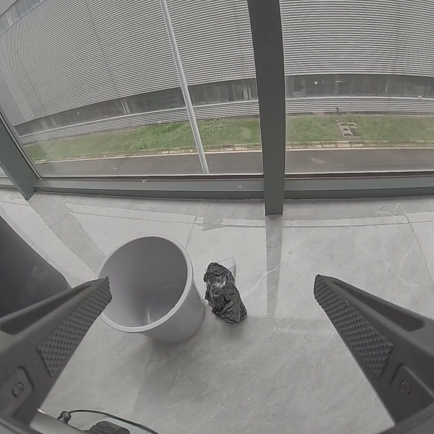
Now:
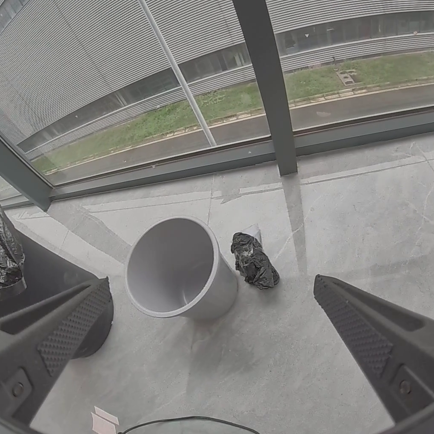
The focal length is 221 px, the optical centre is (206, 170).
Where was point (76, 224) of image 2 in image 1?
[54, 220]
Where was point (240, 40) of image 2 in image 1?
[251, 75]
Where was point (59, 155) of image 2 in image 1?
[52, 147]
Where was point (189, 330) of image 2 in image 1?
[147, 350]
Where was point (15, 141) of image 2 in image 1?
[13, 122]
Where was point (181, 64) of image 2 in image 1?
[191, 87]
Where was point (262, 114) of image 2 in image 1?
[258, 150]
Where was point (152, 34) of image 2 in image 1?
[171, 55]
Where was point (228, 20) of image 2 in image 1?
[244, 53]
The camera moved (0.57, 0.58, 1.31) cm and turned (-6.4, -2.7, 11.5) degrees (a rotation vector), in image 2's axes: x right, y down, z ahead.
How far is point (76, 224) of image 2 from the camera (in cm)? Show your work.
Match in image 1: (54, 220)
Lens distortion: too large to triangulate
Estimated depth ≈ 104.7 cm
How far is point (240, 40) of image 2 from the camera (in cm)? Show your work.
Match in image 1: (251, 75)
Lens distortion: too large to triangulate
Estimated depth ≈ 57.7 cm
